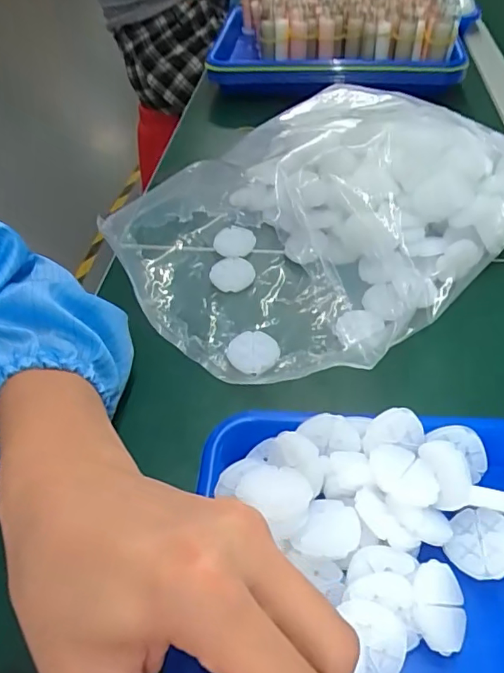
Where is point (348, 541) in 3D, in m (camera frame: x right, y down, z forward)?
(0.046, 0.098, 0.243)

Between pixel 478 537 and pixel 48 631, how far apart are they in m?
0.20

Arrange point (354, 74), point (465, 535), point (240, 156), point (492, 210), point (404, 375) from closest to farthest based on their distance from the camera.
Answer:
point (465, 535) → point (404, 375) → point (492, 210) → point (240, 156) → point (354, 74)

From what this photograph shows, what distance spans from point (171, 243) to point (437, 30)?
478mm

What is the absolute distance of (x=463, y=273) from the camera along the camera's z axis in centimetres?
41.4

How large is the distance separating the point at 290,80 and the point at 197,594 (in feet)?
2.33

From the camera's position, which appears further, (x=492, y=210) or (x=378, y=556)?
(x=492, y=210)

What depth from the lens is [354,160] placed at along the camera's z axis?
437 millimetres

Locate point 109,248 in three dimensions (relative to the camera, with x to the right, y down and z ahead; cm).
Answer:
(-12.1, -7.5, 43.2)

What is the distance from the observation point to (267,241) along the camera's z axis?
46.8cm

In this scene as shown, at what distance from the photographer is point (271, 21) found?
67.4cm

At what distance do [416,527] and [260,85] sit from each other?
26.04 inches

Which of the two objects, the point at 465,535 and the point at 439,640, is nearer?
the point at 439,640

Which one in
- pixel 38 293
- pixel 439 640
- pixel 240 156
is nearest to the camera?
pixel 439 640

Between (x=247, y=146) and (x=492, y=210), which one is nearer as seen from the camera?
(x=492, y=210)

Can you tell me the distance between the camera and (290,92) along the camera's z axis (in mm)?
721

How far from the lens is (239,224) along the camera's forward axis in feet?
1.62

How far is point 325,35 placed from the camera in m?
0.70

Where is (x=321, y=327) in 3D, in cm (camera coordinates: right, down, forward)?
(5.4, -0.7, 38.8)

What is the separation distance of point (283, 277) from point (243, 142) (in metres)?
0.16

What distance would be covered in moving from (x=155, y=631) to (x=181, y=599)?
14 millimetres

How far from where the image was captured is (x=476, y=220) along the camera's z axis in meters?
0.41

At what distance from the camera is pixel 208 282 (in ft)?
1.43
